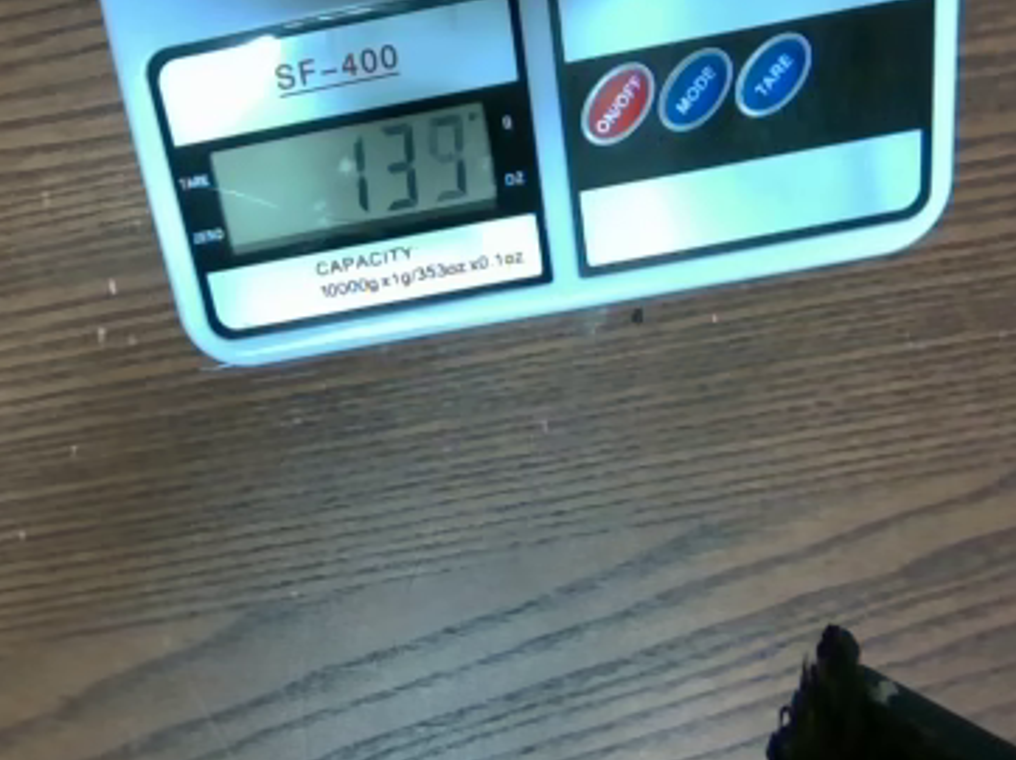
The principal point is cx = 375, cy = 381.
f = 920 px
so where's the display relative to the camera? x, y, z please, in inches, axes x right, y down, z forward.

(-0.3, -1.5, 6.8)

